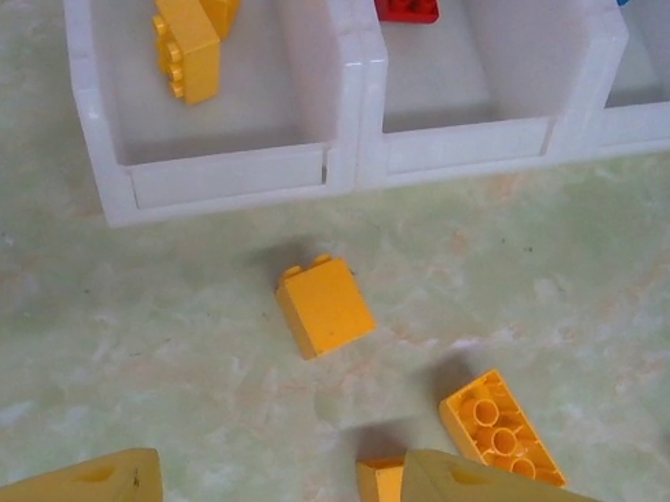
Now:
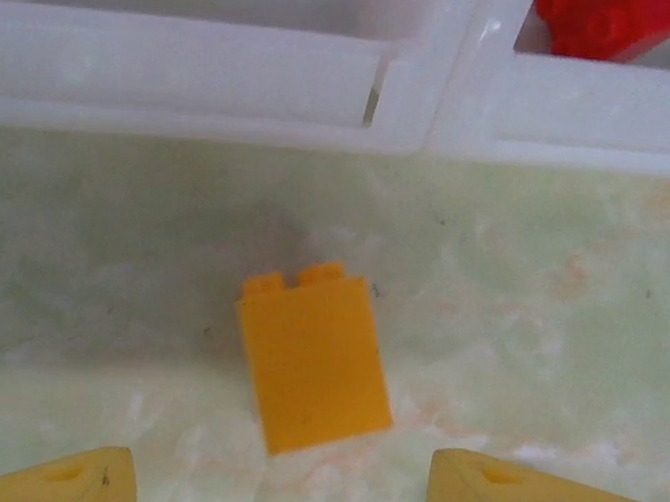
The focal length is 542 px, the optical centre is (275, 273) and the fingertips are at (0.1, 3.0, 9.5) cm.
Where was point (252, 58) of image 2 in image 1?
[262, 164]
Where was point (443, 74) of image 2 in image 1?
[354, 151]
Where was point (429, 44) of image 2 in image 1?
[343, 139]
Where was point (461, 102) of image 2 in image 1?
[367, 162]
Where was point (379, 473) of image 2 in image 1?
[380, 373]
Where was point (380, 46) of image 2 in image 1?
[320, 145]
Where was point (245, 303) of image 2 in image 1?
[281, 287]
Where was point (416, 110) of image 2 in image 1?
[345, 170]
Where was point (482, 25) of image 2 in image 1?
[364, 125]
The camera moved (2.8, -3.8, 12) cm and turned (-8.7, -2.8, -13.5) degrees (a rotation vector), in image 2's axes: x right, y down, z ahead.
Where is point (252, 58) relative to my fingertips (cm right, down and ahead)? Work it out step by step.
Match in image 1: (262, 164)
Lens distortion: small
With the camera's turn undone = (262, 164) rotated by (8.7, 2.8, 13.5) degrees = (325, 79)
Disparity in x = 325 - 252 = 73 px
Pixels from centre = 325 - 275 = 50 px
Depth = (focal length × move right - pixels from centre × move ahead) / disparity = (542 × 2.8 - 50 × 12) / 73 = (1517.6 - 600) / 73 = 917.6 / 73 = 12.6 cm
Right of the camera = (x - centre x) × depth / focal length = (252 - 275) × 12.6 / 542 = -0.5 cm
Down from the camera = (y - centre y) × depth / focal length = (58 - 273) × 12.6 / 542 = -5.0 cm
Offset = (right, down, depth) - fingertips = (-0.5, -5.0, 12.6) - (0.1, 3.0, 9.5) = (-0.6, -8.0, 3.1) cm
Between the fingers? no
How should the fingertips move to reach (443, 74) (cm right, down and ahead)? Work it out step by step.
Match in image 1: (354, 151)
Lens distortion: small
With the camera's turn undone = (354, 151) rotated by (8.7, 2.8, 13.5) degrees = (423, 87)
Disparity in x = 423 - 443 = -20 px
Pixels from centre = 423 - 275 = 148 px
Depth = (focal length × move right - pixels from centre × move ahead) / disparity = (542 × 2.8 - 148 × 12) / (-20) = (1517.6 - 1776) / (-20) = -258.4 / (-20) = 12.9 cm
Right of the camera = (x - centre x) × depth / focal length = (443 - 275) × 12.9 / 542 = 4.0 cm
Down from the camera = (y - centre y) × depth / focal length = (74 - 273) × 12.9 / 542 = -4.7 cm
Offset = (right, down, depth) - fingertips = (4.0, -4.7, 12.9) - (0.1, 3.0, 9.5) = (3.9, -7.7, 3.4) cm
Between the fingers? no
